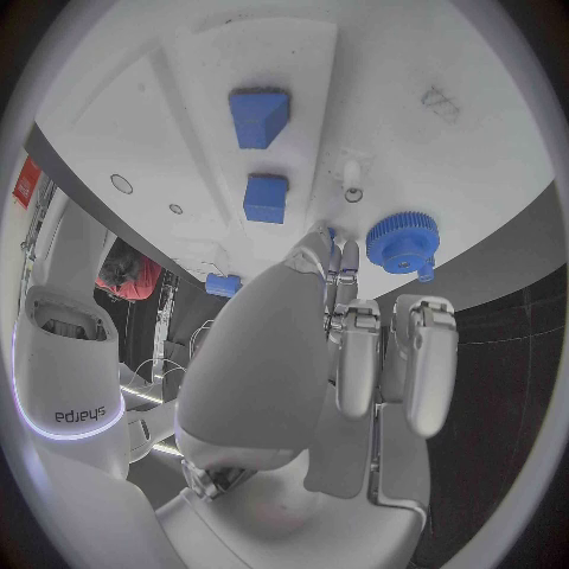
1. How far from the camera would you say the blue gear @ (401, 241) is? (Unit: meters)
0.101
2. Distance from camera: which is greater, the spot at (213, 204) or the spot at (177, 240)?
spot at (177, 240)
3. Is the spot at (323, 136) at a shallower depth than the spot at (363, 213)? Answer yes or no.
yes
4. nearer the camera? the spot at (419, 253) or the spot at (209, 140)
spot at (209, 140)
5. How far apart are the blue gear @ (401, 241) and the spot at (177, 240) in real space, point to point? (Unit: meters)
0.232
